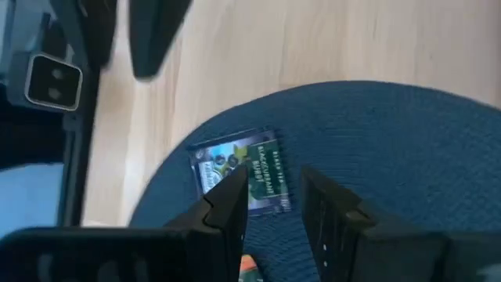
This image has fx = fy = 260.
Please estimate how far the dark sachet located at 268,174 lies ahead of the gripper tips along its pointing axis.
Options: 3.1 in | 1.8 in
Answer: 3.1 in
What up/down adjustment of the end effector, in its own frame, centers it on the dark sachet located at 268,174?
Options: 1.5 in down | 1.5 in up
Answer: 1.5 in down
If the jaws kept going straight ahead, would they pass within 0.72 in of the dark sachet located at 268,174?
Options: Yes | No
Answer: No
